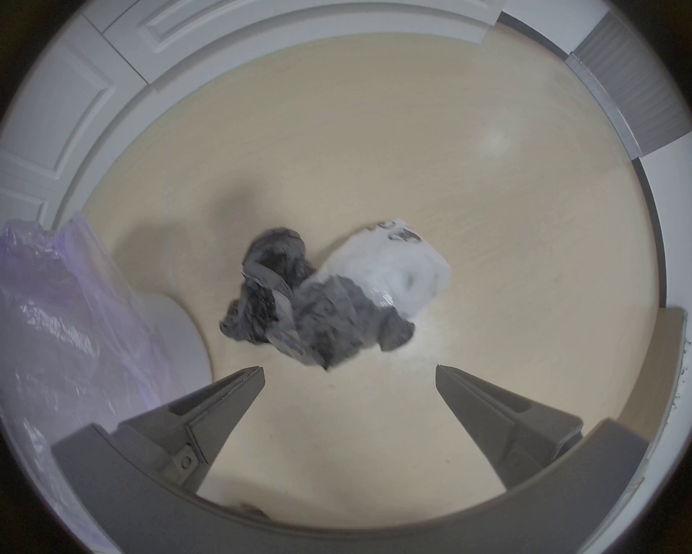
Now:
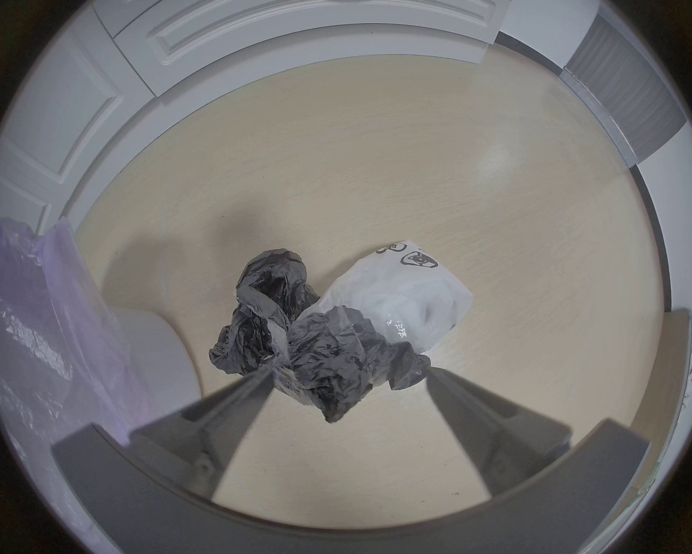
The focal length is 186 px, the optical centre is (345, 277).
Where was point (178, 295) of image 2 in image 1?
[184, 276]
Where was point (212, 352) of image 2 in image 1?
[222, 323]
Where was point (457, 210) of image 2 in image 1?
[447, 190]
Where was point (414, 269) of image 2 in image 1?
[399, 244]
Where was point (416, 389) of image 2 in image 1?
[404, 354]
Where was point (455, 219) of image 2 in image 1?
[445, 198]
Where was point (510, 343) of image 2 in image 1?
[494, 317]
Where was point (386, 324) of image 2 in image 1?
[374, 291]
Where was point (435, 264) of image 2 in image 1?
[418, 240]
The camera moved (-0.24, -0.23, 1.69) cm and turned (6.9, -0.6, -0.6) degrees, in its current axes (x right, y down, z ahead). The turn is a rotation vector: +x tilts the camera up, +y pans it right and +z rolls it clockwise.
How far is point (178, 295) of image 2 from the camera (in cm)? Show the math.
Match in image 1: (184, 276)
Lens distortion: too large to triangulate
Depth by eye ~ 18.1 cm
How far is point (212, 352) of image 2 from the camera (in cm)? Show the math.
Match in image 1: (222, 323)
Lens distortion: too large to triangulate
Depth by eye ~ 12.1 cm
